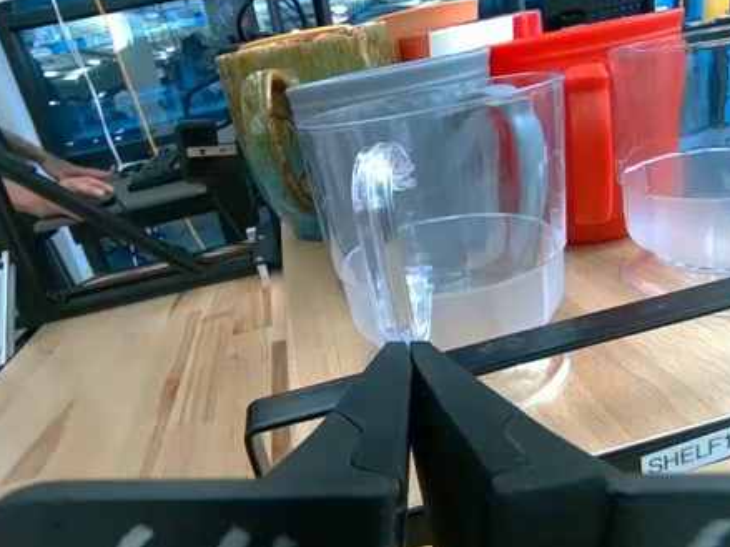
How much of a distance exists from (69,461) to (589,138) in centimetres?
45.4

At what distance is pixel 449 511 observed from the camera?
0.248ft

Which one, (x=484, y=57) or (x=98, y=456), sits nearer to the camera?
(x=484, y=57)

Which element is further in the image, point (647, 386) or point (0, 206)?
point (0, 206)

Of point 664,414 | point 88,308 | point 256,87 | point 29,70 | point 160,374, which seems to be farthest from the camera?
point 29,70

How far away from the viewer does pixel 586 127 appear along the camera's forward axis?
0.219 metres

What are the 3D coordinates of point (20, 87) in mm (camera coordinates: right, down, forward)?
(-1756, -950, 2709)

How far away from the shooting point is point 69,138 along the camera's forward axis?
9.335 ft

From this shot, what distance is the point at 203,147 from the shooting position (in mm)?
1126

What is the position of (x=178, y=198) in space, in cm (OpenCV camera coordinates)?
(-54.2, -21.8, 156.2)

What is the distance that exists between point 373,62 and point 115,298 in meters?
0.606

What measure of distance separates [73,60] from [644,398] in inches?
124.76

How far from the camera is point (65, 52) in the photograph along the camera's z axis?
2662 millimetres

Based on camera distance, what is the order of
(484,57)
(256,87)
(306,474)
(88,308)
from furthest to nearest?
(88,308), (256,87), (484,57), (306,474)

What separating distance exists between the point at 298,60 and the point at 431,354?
0.922 ft

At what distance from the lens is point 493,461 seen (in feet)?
0.202

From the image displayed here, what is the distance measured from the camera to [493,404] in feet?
0.253

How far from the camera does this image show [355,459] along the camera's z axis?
61mm

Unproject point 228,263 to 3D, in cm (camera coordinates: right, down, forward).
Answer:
(-20.1, -1.5, 79.2)

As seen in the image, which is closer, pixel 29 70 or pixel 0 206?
pixel 0 206

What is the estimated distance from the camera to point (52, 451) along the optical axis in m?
0.459

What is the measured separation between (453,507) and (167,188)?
1744 millimetres

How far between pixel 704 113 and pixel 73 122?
3.177 metres
